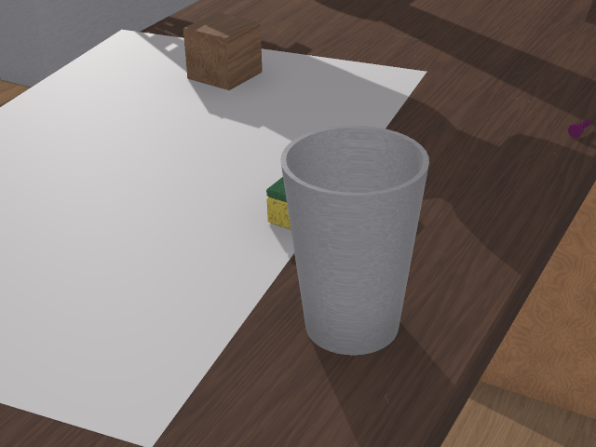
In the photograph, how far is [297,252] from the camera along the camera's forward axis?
1.736 feet

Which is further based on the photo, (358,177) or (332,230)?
(358,177)

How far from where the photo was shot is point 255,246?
2.129 ft

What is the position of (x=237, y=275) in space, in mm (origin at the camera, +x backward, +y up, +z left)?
(-620, -34, 40)

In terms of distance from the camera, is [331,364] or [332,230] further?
[331,364]

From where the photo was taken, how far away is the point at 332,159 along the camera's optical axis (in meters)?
0.551

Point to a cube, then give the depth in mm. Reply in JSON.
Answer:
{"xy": [223, 50], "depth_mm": 852}

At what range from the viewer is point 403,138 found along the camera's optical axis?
1.747 feet

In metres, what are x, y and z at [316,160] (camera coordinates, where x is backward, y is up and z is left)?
(-0.546, 0.036, -0.010)

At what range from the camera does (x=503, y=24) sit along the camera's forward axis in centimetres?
100.5

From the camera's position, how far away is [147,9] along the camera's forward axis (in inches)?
126.59

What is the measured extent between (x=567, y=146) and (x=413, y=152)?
28.5 centimetres

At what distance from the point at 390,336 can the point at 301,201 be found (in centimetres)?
11.0

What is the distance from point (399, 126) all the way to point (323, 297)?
1.015ft

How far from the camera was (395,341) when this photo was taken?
1.836 feet

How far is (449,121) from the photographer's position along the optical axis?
809mm

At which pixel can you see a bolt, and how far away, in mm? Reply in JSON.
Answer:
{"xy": [577, 128], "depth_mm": 772}

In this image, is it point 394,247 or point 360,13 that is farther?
point 360,13

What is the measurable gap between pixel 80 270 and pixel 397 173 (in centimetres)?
22.6
